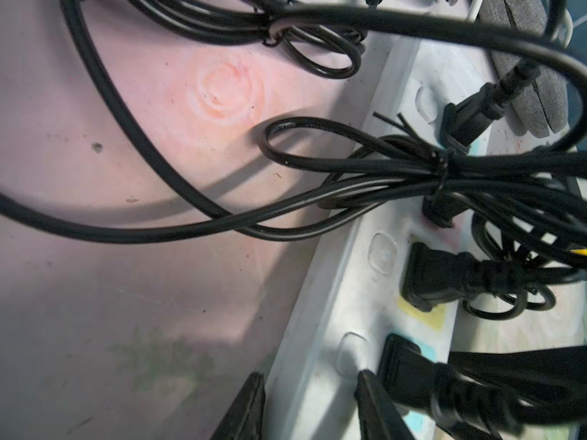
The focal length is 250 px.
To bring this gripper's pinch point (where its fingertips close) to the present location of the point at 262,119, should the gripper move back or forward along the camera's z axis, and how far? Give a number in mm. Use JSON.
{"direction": "forward", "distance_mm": 25}

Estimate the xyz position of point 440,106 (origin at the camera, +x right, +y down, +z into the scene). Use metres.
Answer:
(0.081, -0.058, 0.135)

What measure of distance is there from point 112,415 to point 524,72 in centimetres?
19.2

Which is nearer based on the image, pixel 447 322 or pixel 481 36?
pixel 481 36

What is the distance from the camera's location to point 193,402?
89 mm

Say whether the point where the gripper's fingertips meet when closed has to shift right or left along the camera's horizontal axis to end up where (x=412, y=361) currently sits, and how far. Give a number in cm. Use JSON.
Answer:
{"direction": "right", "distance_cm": 3.9}

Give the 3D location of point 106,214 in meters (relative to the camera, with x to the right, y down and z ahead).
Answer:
(-0.063, -0.001, 0.087)

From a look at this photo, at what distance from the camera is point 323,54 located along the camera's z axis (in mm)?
138

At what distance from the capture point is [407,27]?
6.9 cm

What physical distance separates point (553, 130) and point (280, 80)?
0.27 meters

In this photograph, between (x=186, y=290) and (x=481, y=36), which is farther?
(x=186, y=290)

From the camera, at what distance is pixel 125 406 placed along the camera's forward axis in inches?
3.20

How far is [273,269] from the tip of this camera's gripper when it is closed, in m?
0.04

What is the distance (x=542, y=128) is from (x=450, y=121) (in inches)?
7.09

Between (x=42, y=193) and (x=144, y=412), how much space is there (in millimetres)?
74

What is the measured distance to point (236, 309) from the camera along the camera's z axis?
0.10 m

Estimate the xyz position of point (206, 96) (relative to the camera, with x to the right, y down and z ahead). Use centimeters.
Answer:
(-3.6, -4.7, 10.7)

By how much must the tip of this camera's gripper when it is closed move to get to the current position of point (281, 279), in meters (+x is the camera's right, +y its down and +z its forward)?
(-0.010, -0.031, 0.019)

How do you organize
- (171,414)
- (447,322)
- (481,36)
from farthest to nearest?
(447,322)
(171,414)
(481,36)

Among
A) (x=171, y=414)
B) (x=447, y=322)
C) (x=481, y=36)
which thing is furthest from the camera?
(x=447, y=322)

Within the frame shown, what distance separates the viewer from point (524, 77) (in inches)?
3.91

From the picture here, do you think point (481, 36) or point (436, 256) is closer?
point (481, 36)

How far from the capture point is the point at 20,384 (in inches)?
2.85

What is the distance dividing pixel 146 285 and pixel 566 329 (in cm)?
38.2

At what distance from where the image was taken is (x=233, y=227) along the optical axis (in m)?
0.09

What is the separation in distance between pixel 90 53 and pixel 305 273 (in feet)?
0.35

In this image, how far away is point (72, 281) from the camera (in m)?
0.08
